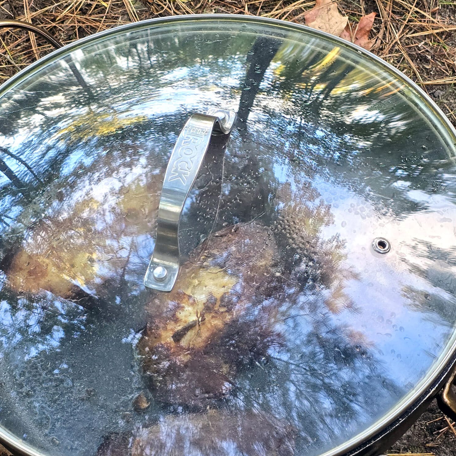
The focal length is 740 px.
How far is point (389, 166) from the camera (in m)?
0.429
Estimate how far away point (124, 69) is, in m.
0.490
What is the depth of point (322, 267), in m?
0.398
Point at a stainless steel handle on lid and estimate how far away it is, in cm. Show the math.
Position in the image: (180, 192)
Edge pixels: (151, 287), (208, 109)
Span in the image = √((208 - 151)² + (287 - 109)²) = 187 px
Physical span ≈ 9.7 cm
Distance = focal length × physical span / span in the image = 740 × 9.7 / 187 = 38.4 cm
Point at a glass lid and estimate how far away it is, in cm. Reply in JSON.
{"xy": [199, 254], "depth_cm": 40.4}
